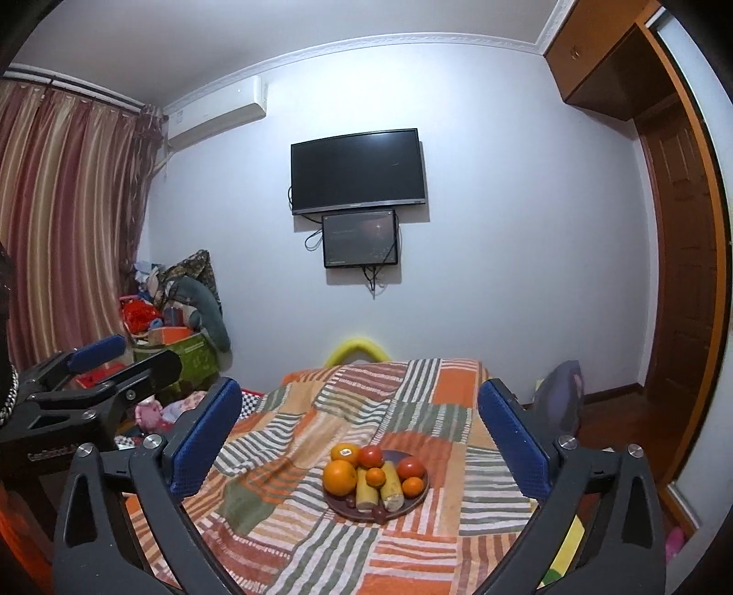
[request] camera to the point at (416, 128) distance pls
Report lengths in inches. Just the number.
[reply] 51.1
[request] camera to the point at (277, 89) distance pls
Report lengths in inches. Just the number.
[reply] 57.3
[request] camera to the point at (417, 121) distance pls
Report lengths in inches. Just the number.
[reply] 53.2
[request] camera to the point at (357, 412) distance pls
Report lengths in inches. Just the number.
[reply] 27.7
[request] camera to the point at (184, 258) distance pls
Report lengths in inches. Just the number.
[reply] 68.7
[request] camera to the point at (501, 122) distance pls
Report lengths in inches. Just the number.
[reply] 49.4
